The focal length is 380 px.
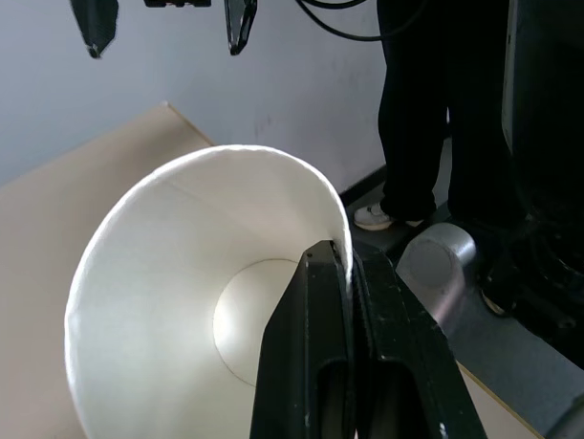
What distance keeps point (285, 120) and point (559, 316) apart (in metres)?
0.71

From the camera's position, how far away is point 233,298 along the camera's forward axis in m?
0.14

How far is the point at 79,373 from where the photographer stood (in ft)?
0.27

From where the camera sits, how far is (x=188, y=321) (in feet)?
0.43

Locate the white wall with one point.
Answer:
(267, 97)

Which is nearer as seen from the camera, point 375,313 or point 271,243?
point 375,313

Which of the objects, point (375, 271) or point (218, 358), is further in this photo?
point (218, 358)

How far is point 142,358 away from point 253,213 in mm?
53

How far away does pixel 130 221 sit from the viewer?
0.09 meters

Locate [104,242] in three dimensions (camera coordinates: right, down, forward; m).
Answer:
(-0.044, 0.005, 0.088)

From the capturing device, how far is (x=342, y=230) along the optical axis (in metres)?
0.08

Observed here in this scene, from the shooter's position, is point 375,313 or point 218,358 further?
point 218,358

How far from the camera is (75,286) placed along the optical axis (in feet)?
0.28

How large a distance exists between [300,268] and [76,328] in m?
0.05

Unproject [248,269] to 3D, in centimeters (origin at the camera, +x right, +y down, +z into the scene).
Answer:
(-1.7, 1.9, 14.6)

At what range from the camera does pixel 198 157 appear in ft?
0.28

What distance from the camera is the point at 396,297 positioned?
0.07m

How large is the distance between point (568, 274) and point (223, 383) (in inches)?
12.83
